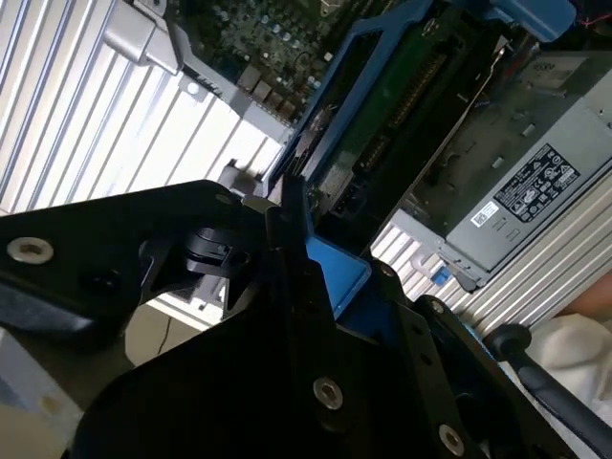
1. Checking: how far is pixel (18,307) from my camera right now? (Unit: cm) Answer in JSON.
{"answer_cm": 6}
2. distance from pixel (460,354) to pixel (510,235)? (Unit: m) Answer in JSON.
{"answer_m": 0.31}
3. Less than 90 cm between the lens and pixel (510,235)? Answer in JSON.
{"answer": true}
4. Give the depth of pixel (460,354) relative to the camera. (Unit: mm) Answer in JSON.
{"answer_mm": 103}
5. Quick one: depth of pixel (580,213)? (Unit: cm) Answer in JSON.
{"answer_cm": 56}
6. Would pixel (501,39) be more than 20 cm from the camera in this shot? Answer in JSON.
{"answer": false}
